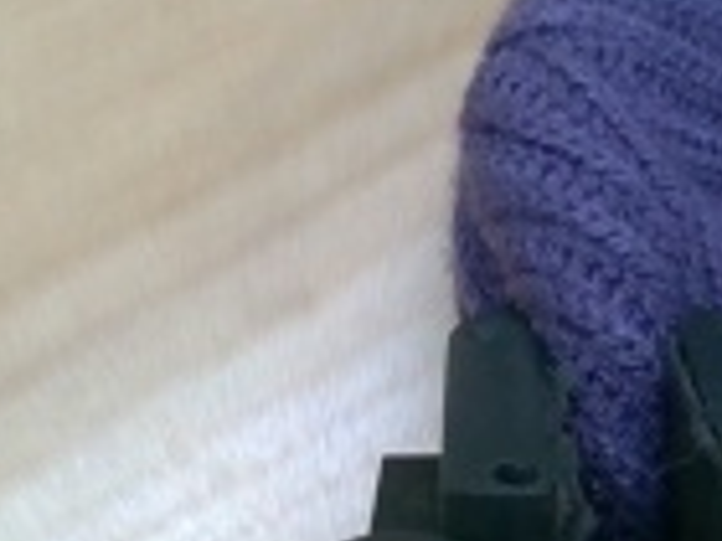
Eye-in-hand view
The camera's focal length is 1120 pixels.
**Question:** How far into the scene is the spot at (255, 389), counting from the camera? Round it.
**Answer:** roughly 6 in

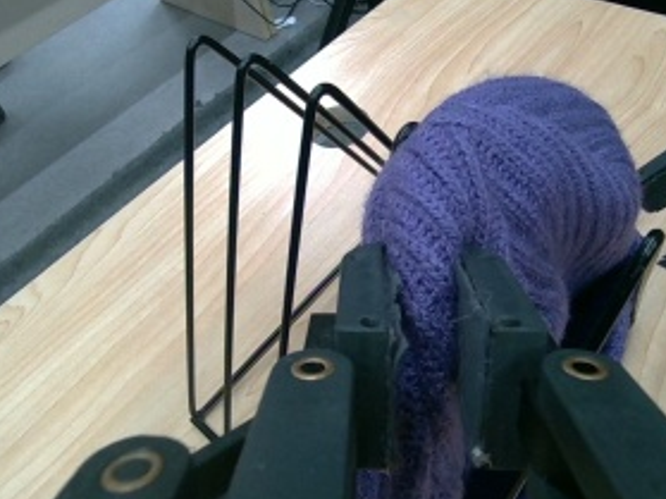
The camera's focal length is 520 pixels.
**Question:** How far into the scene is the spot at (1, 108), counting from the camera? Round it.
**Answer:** roughly 62 in

